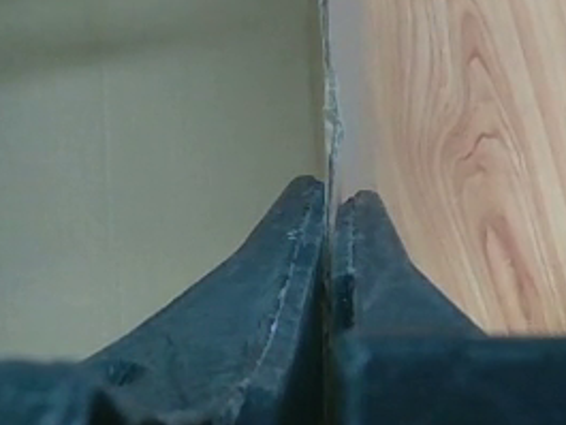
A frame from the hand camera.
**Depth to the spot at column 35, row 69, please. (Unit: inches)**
Approximately 15.8 inches.

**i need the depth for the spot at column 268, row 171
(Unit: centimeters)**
Approximately 41.7 centimeters.

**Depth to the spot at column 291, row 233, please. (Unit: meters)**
Approximately 0.120 meters.

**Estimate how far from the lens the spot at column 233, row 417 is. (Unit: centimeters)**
Approximately 6.3 centimeters.

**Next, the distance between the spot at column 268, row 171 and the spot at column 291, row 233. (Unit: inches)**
Approximately 11.8 inches.

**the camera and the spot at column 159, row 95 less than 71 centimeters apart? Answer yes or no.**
Yes.

